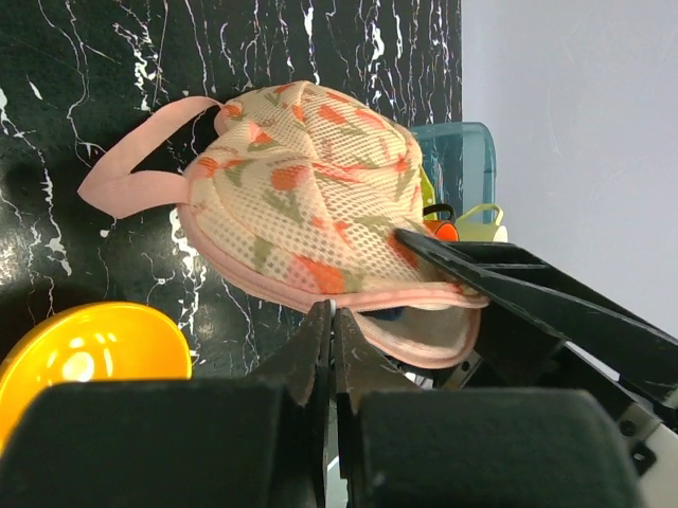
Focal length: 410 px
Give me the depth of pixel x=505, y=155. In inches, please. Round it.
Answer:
29 in
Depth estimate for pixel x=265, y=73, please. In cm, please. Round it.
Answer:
38 cm
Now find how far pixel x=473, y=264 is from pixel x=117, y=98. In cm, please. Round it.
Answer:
26 cm
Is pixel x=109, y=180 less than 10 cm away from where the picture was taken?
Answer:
No
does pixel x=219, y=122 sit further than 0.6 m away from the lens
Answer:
No
